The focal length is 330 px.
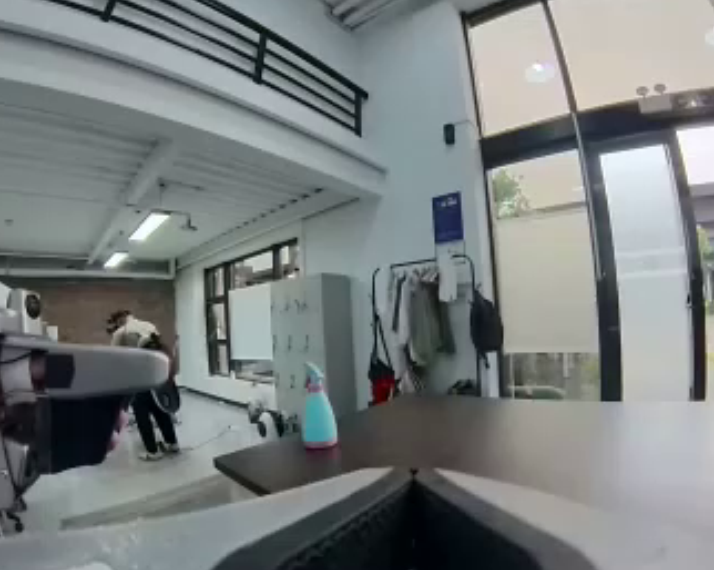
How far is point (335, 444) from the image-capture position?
2.440ft

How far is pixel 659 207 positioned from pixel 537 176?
106.6 centimetres

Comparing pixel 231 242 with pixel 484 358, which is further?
pixel 231 242

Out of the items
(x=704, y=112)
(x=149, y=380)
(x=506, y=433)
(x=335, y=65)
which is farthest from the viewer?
(x=335, y=65)

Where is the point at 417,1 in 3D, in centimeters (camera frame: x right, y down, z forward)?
(56.8, -328.7, 322.1)

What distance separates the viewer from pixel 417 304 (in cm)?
252.0

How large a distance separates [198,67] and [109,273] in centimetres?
496.3

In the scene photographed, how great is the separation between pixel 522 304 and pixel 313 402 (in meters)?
2.46

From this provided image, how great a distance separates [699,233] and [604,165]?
98.1 cm

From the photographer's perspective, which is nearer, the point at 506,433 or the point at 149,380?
the point at 149,380

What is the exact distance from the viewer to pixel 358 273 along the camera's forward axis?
3545mm

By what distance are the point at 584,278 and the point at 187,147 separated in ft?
11.31

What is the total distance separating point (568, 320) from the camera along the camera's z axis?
2.41 metres

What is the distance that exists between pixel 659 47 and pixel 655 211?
1536 mm

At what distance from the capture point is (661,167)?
1.93 m

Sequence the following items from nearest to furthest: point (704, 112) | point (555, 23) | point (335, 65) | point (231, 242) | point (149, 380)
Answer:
1. point (149, 380)
2. point (704, 112)
3. point (555, 23)
4. point (335, 65)
5. point (231, 242)

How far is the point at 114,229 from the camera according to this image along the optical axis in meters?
3.96

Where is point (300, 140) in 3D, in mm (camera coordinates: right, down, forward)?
(-472, -1150, 2627)

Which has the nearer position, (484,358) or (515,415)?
(515,415)

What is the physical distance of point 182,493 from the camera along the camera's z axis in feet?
7.74

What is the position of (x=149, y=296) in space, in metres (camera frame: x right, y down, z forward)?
(-3.976, 0.170, 6.120)

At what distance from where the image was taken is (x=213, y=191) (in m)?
3.65

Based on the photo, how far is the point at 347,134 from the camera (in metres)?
2.94
